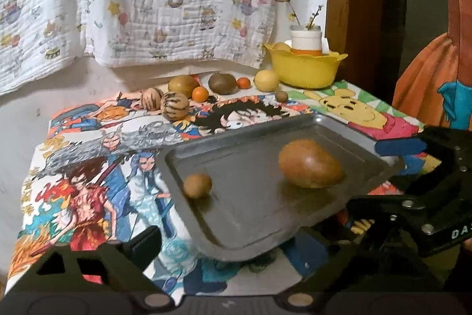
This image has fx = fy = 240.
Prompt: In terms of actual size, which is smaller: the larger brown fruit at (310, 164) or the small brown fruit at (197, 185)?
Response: The small brown fruit.

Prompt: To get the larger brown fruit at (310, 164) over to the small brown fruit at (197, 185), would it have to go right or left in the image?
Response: Left.

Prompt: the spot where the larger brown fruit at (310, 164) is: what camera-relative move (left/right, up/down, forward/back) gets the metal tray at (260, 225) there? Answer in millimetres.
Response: 53 millimeters right / 59 millimeters up / 10 millimeters forward.

